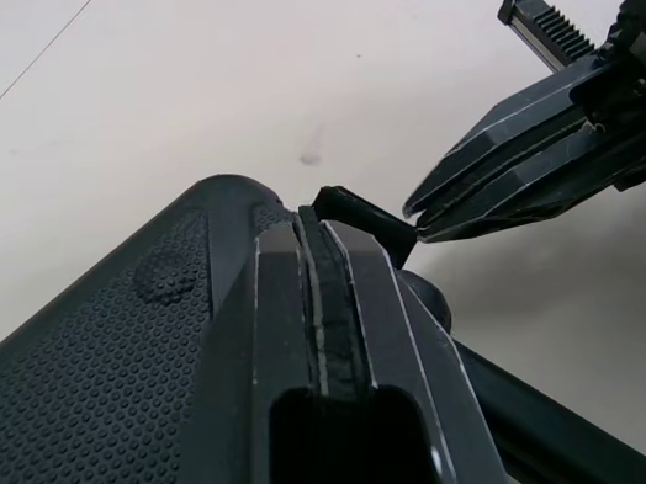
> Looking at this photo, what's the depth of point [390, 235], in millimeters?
~124 mm
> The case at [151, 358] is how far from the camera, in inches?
~3.8 in
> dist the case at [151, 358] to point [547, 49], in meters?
~0.144 m
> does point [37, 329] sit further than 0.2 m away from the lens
no
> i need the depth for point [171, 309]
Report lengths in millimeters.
~103 mm
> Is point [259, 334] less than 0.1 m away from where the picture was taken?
yes
